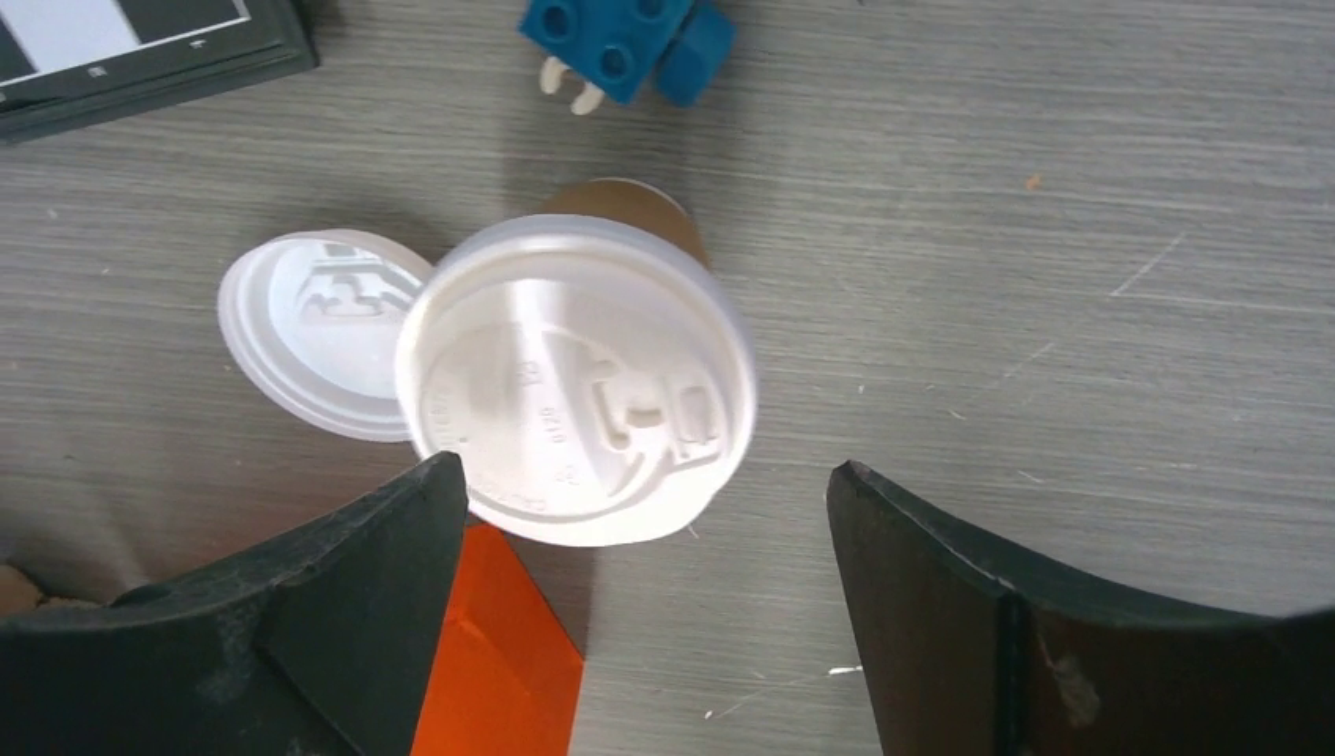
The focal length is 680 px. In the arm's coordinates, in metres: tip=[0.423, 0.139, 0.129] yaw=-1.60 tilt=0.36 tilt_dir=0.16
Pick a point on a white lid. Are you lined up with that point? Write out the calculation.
White lid: pixel (576, 369)
Spot straight below the gripper: (648, 450)
Gap right in the image ≈ -0.015 m
Gap up in the image ≈ 0.021 m
Image right, in the arm's axes = (cos(yaw), sin(yaw)) = (cos(-1.60), sin(-1.60)) = (-0.029, -1.000)
Image up, in the arm's axes = (-sin(yaw), cos(yaw)) = (1.000, -0.029)
Move = gap right × image right + gap up × image up = -0.015 × (-0.029, -1.000) + 0.021 × (1.000, -0.029) = (0.021, 0.014) m
Goal = tip + move = (0.423, 0.139) + (0.021, 0.014) = (0.444, 0.153) m
Distance to move = √(0.021² + 0.014²) = 0.025 m
Lined up (within 0.02 m)? 0.025 ≥ 0.02, so no
